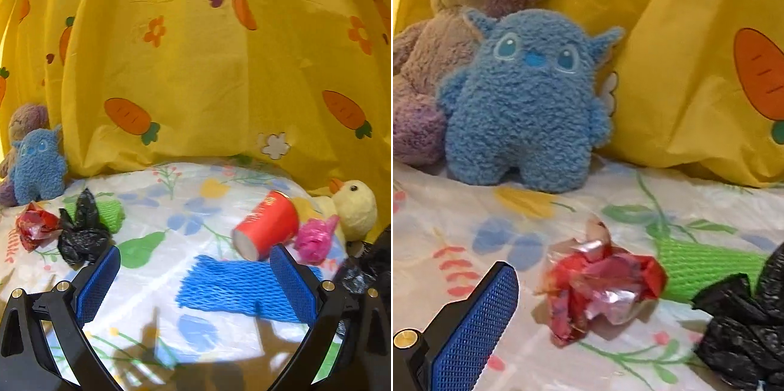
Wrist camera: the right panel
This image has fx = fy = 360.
Let me know the depth of the point at x=641, y=91. Use millimetres. A rough figure will do. From where the picture was taken, the point at x=641, y=91 is about 377 mm away.
Report the depth value at the purple bear located at x=455, y=38. Use millimetres. A rough figure will do. Along the camera's viewing axis, the purple bear located at x=455, y=38 is 442 mm out.
Compare the depth of the crumpled black bag located at x=758, y=328 and the blue plush located at x=527, y=98. Which is farther? Comparing the crumpled black bag located at x=758, y=328 with the blue plush located at x=527, y=98, the object at greater depth is the blue plush.
Which sits further from the lens, the point at x=508, y=67 or the crumpled red wrapper located at x=600, y=291? As for the crumpled red wrapper located at x=600, y=291 and the point at x=508, y=67, the farther away is the point at x=508, y=67.
What distance separates the point at x=552, y=361 from the crumpled red wrapper located at x=600, y=291? Use millimetres. A rough figure will do. The Euclidean distance from the point at x=552, y=361 to the crumpled red wrapper located at x=600, y=291 measures 60 mm.
